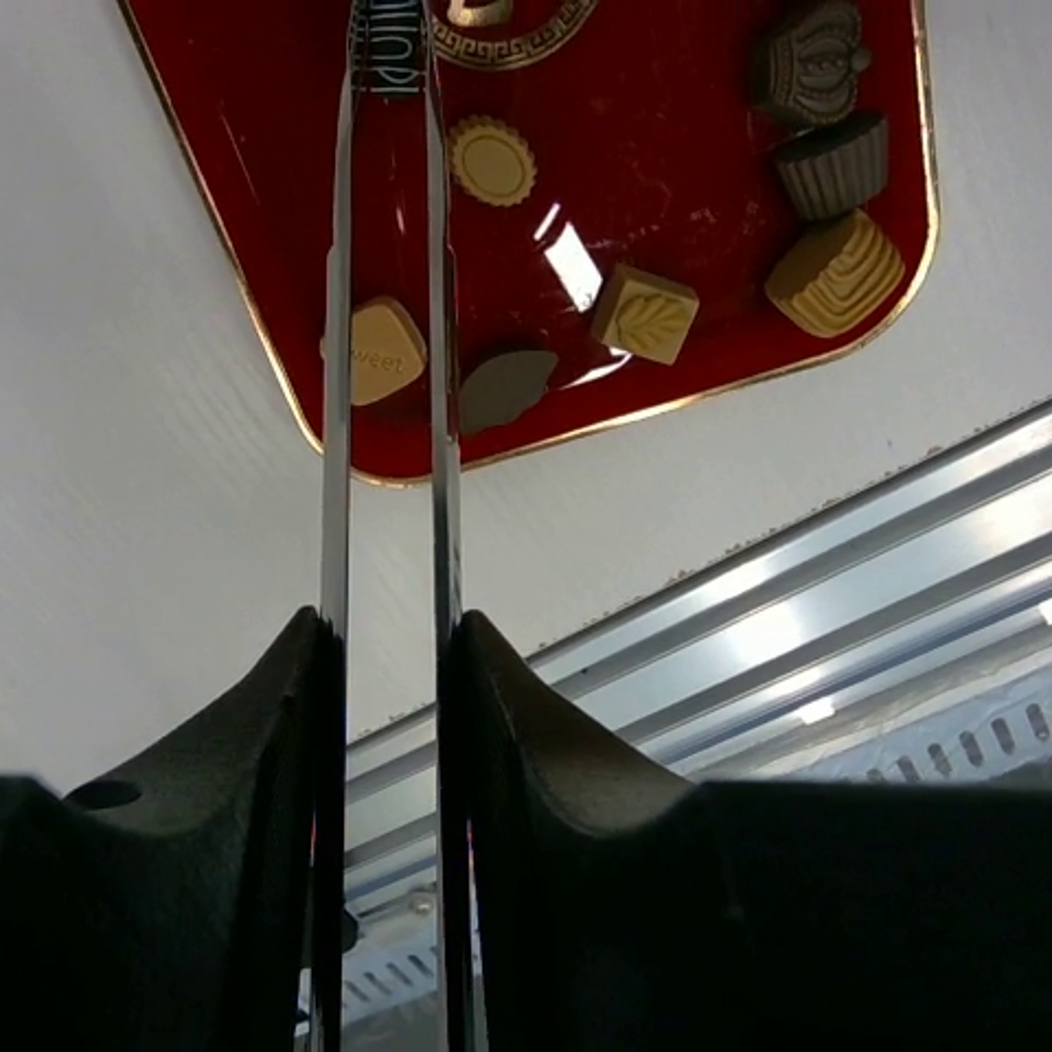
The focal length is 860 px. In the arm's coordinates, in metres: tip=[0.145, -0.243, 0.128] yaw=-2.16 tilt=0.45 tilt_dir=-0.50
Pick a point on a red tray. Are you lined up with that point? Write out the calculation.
Red tray: pixel (619, 88)
Where the gripper would land: (409, 440)
Error right in the picture ≈ 0.051 m
Error up in the picture ≈ 0.091 m
Picture right, in the arm's axes = (cos(yaw), sin(yaw)) = (cos(-2.16), sin(-2.16)) = (-0.556, -0.831)
Picture up, in the arm's axes = (-sin(yaw), cos(yaw)) = (0.831, -0.556)
Move = error right * picture right + error up * picture up = 0.051 * (-0.556, -0.831) + 0.091 * (0.831, -0.556) = (0.047, -0.093) m
Goal = tip + move = (0.145, -0.243) + (0.047, -0.093) = (0.192, -0.336) m
Length of the move = sqrt(0.047^2 + (-0.093)^2) = 0.104 m
Lined up (within 0.02 m)? 0.104 >= 0.02, so no
